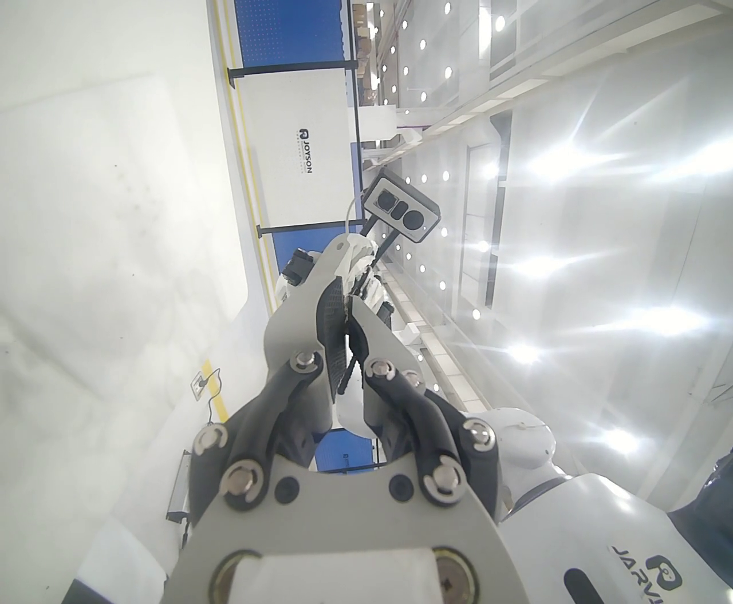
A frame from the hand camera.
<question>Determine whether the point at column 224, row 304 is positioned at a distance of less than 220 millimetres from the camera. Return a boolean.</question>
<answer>false</answer>
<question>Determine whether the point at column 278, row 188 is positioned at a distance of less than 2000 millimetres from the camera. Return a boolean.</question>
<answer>false</answer>
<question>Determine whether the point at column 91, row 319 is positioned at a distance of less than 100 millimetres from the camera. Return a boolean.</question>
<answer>false</answer>
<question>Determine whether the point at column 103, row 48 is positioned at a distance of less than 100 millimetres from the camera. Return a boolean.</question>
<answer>false</answer>
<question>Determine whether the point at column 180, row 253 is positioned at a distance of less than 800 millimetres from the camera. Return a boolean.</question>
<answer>true</answer>
